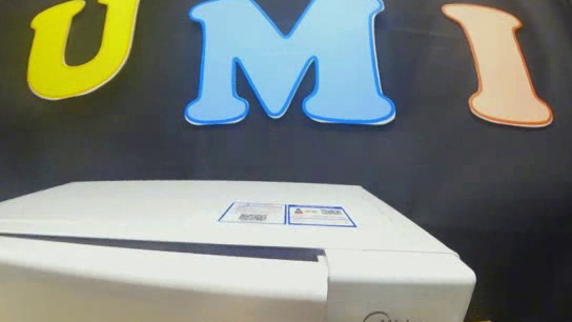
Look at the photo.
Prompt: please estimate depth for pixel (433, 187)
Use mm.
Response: ~490 millimetres

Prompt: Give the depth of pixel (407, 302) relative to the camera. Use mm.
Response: ~110 millimetres

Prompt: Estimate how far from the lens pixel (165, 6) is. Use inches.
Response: ~22.8 inches

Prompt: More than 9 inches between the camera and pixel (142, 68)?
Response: Yes

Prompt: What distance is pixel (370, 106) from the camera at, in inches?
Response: ~20.6 inches

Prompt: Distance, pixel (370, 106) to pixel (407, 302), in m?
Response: ~0.451 metres

